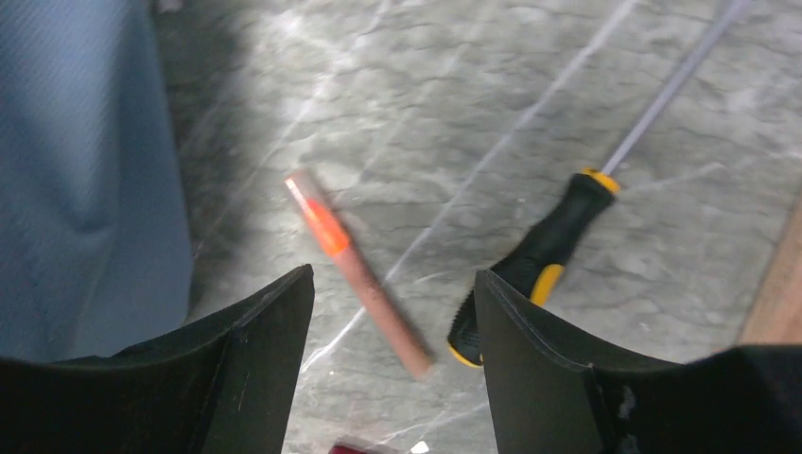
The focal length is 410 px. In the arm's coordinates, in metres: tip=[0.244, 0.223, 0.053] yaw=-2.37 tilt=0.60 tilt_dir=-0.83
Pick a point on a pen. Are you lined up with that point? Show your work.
Pen: pixel (355, 270)
Going straight down, the gripper lands at: (394, 239)
Error right in the picture ≈ -0.018 m
Error up in the picture ≈ -0.012 m
Picture right, in the arm's axes = (cos(yaw), sin(yaw)) = (cos(-2.37), sin(-2.37)) = (-0.717, -0.697)
Picture up, in the arm's axes = (-sin(yaw), cos(yaw)) = (0.697, -0.717)
Move = error right * picture right + error up * picture up = -0.018 * (-0.717, -0.697) + (-0.012) * (0.697, -0.717) = (0.005, 0.021) m
New position = tip + move = (0.244, 0.223) + (0.005, 0.021) = (0.249, 0.244) m
Length of the move = sqrt(0.005^2 + 0.021^2) = 0.022 m
Lined up (within 0.02 m)? 0.022 >= 0.02, so no
